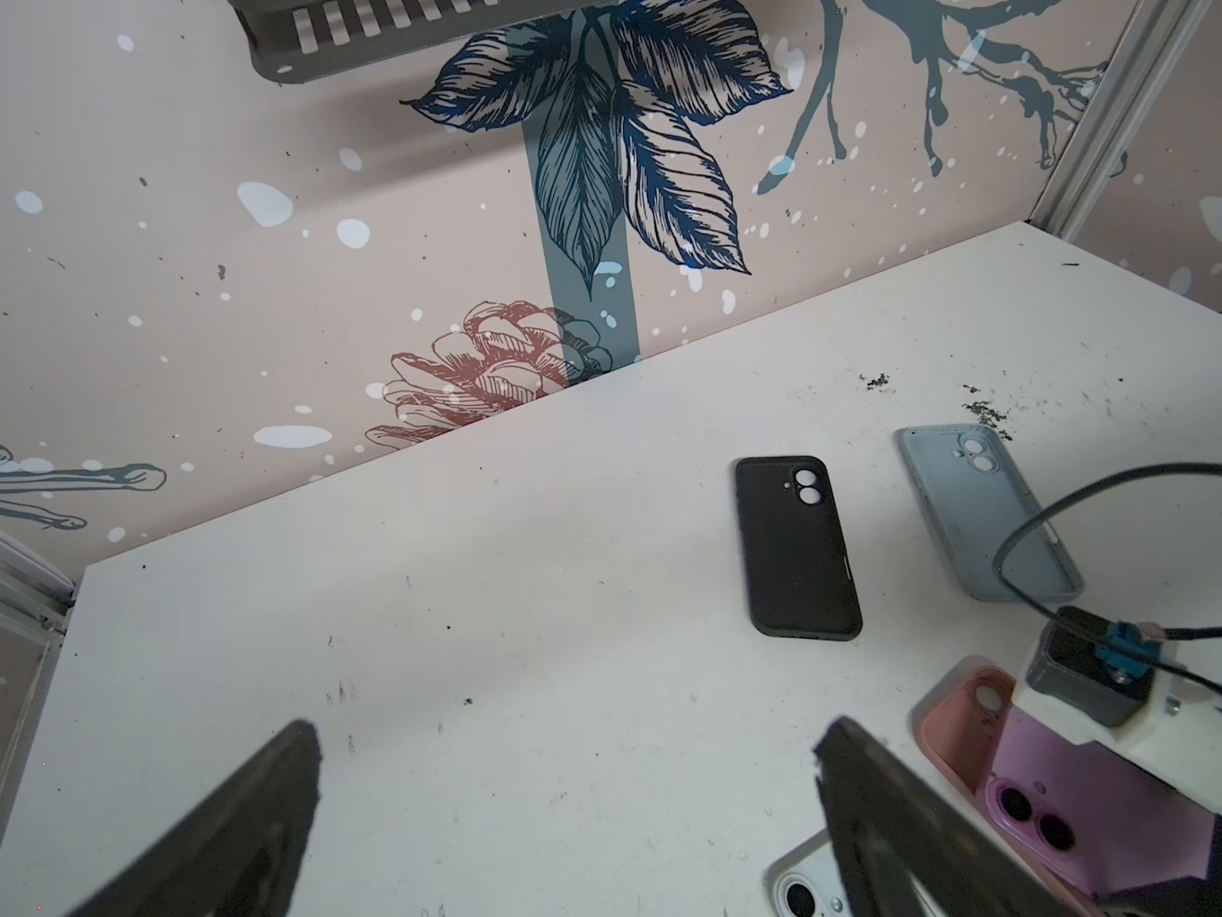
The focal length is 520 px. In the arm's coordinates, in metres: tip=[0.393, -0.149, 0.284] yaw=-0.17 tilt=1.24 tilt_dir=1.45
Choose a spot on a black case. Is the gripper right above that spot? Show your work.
Black case: at (801, 584)
Spot straight below the gripper: (627, 904)
Gap right in the image ≈ 0.146 m
Gap up in the image ≈ 0.168 m
Image right, in the arm's axes = (cos(yaw), sin(yaw)) = (cos(-0.17), sin(-0.17)) = (0.986, -0.169)
Image up, in the arm's axes = (-sin(yaw), cos(yaw)) = (0.169, 0.986)
Move = gap right × image right + gap up × image up = 0.146 × (0.986, -0.169) + 0.168 × (0.169, 0.986) = (0.172, 0.141) m
New position = tip + move = (0.393, -0.149) + (0.172, 0.141) = (0.565, -0.008) m
Distance to move = √(0.172² + 0.141²) = 0.222 m
Lined up (within 0.02 m)? 0.222 ≥ 0.02, so no
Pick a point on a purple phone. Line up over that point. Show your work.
Purple phone: at (1112, 829)
Spot straight below the gripper: (627, 904)
Gap right in the image ≈ 0.253 m
Gap up in the image ≈ 0.021 m
Image right, in the arm's axes = (cos(yaw), sin(yaw)) = (cos(-0.17), sin(-0.17)) = (0.986, -0.169)
Image up, in the arm's axes = (-sin(yaw), cos(yaw)) = (0.169, 0.986)
Move = gap right × image right + gap up × image up = 0.253 × (0.986, -0.169) + 0.021 × (0.169, 0.986) = (0.253, -0.022) m
New position = tip + move = (0.393, -0.149) + (0.253, -0.022) = (0.646, -0.171) m
Distance to move = √(0.253² + (-0.022)²) = 0.254 m
Lined up already (within 0.02 m)? 0.254 ≥ 0.02, so no
